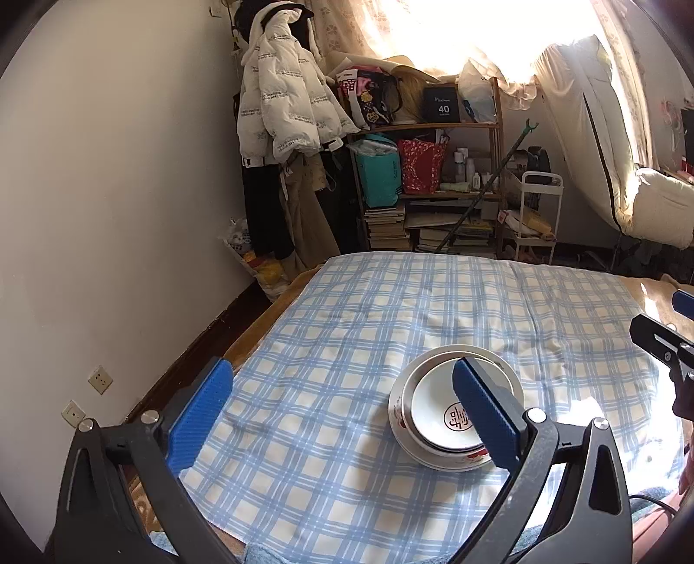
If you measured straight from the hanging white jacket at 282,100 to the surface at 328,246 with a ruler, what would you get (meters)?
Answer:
0.700 m
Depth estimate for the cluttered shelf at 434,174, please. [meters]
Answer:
1.039 m
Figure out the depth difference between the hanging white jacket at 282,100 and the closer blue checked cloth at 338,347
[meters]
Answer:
0.268 m
